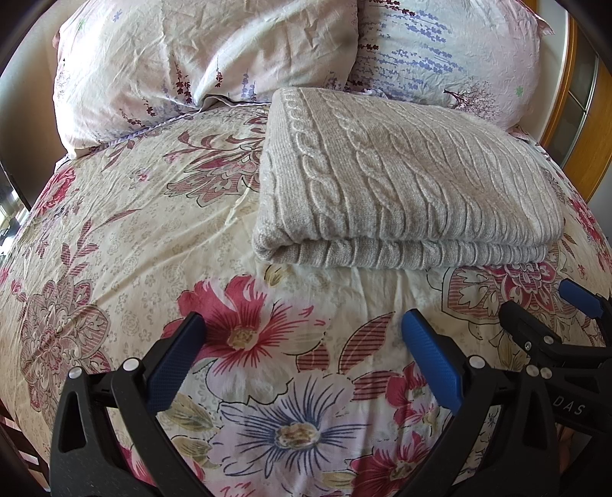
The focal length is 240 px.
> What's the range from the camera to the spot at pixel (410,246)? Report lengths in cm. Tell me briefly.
That's 12.3 cm.
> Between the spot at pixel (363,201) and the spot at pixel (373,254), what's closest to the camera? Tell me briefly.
the spot at pixel (363,201)
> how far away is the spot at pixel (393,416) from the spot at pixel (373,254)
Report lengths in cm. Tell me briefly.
Around 8.5 cm, point to point.
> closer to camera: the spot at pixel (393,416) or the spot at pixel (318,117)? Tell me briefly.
The spot at pixel (393,416) sits closer.
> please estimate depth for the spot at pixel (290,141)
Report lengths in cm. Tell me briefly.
The depth is 12.2 cm.
